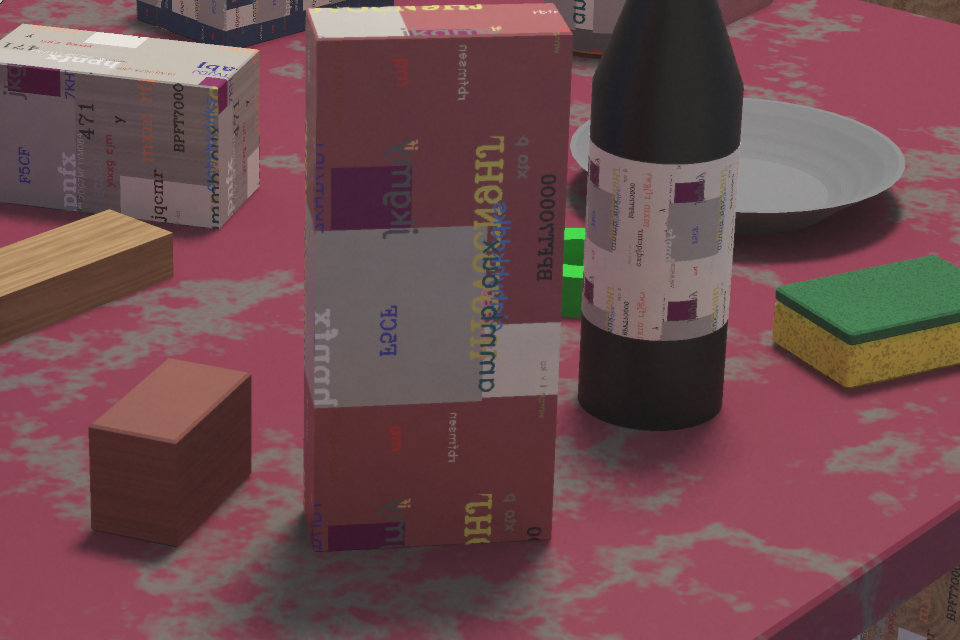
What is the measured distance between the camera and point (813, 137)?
57.31 inches

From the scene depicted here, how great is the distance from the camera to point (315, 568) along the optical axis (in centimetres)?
105.7

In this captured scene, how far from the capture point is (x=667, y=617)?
1031 mm

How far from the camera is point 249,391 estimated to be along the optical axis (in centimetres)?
110.9

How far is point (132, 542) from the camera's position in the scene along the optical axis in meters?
1.07

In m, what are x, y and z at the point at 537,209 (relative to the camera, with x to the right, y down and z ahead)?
(0.020, -0.039, 1.027)

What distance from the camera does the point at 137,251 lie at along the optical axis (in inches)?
50.42

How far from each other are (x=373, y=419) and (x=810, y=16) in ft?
2.34

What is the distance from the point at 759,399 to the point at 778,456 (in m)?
0.05

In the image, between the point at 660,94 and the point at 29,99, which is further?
the point at 29,99

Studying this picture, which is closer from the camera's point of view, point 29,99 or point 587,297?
point 587,297

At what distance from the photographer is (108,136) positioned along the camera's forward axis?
1353mm

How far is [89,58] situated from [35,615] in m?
0.41

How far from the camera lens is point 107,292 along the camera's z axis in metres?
1.27

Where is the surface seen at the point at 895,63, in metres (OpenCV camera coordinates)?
(0.232, -0.143, 1.615)

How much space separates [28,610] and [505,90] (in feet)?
0.82

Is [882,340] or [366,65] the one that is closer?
[366,65]
